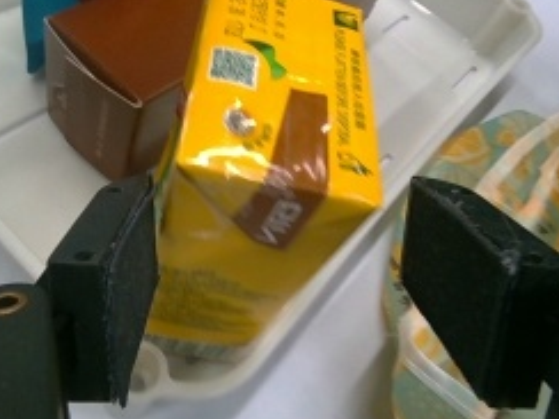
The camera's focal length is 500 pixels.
Q: How far away does the yellow drink carton at (266, 161) sit from the point where this was shot? No need to be exact.
A: From the lens, the yellow drink carton at (266, 161) is about 92 mm away.
Q: Point (388, 232) — depth? No need to be exact.
A: Point (388, 232) appears at a camera distance of 235 mm.
Q: If you measured straight from the yellow drink carton at (266, 161) to point (395, 333) with a ruler, what would you get? No need to be exact.
A: The segment joining the yellow drink carton at (266, 161) and point (395, 333) has a length of 134 mm.
Q: Point (239, 369) is how far from the camera? No need to be exact.
A: Point (239, 369) has a depth from the camera of 143 mm.
Q: Which is farther away in this picture, point (292, 83) or point (386, 287)?
A: Between point (386, 287) and point (292, 83), the one that lies farther from the camera is point (386, 287).
